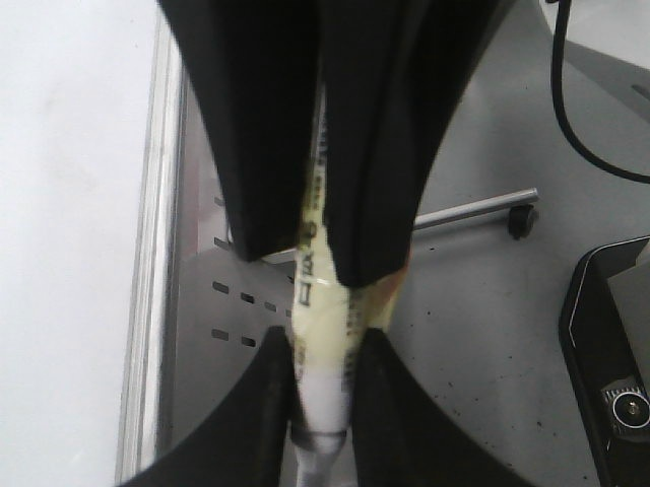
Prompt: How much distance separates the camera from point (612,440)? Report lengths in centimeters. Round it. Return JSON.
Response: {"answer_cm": 79}

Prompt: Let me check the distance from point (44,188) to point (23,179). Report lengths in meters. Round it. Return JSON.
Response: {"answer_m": 0.01}

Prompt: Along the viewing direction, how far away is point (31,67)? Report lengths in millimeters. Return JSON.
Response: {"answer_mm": 313}

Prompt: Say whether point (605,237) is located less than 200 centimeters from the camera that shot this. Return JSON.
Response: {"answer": true}

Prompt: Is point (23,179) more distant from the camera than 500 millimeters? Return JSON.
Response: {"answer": false}

